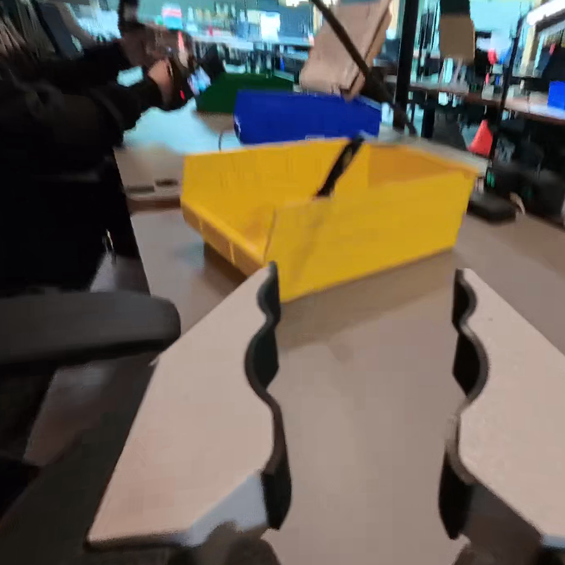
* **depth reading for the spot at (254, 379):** 92 millimeters
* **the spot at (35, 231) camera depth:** 1009 millimeters
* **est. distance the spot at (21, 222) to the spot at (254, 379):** 1021 millimeters
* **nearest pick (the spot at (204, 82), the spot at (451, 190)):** The spot at (451, 190)
